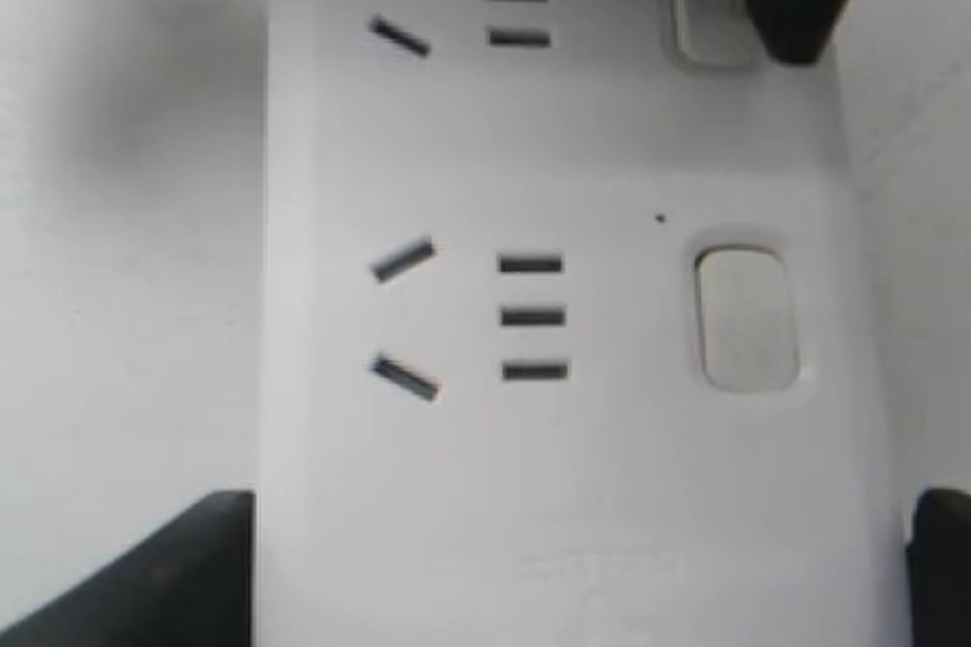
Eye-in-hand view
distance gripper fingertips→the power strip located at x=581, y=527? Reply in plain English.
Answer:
The distance from the fingertips to the power strip located at x=581, y=527 is 1.2 cm.
